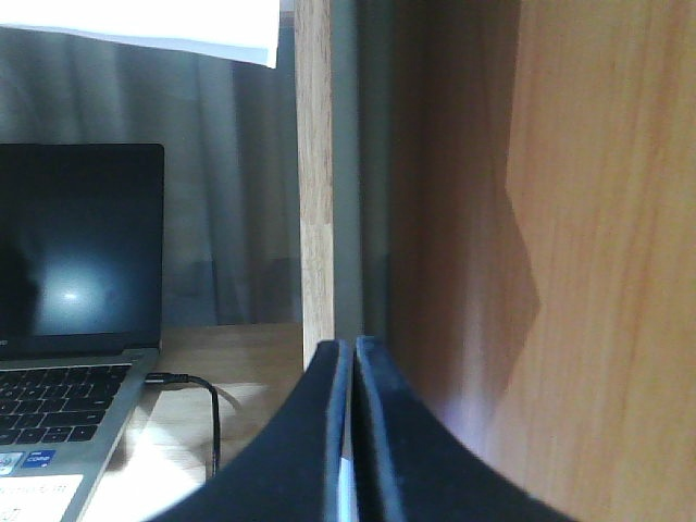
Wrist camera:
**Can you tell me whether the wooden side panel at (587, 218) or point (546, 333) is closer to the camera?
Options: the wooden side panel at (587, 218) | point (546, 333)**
the wooden side panel at (587, 218)

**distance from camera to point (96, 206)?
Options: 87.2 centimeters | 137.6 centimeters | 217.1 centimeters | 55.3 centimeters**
55.3 centimeters

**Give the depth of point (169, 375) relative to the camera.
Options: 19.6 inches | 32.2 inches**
19.6 inches

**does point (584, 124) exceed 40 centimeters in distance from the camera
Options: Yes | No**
No

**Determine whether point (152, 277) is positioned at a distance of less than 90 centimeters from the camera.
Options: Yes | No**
Yes

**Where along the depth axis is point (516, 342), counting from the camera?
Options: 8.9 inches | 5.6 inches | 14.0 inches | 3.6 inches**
14.0 inches

